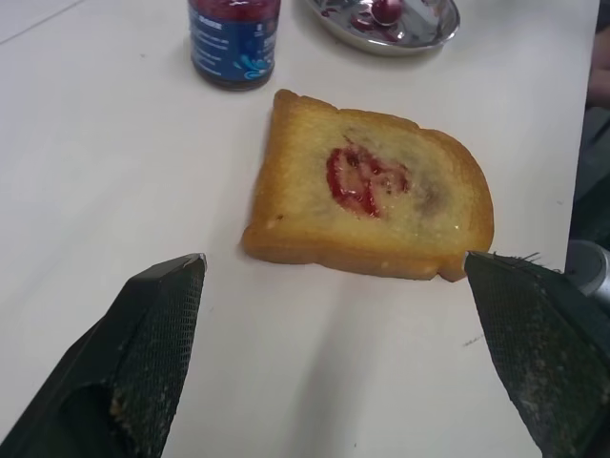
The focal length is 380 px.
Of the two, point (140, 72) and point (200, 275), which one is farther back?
point (140, 72)

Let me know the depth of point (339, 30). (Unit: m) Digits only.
0.292

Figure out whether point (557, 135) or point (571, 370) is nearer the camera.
point (571, 370)

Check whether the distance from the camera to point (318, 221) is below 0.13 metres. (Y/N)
N.

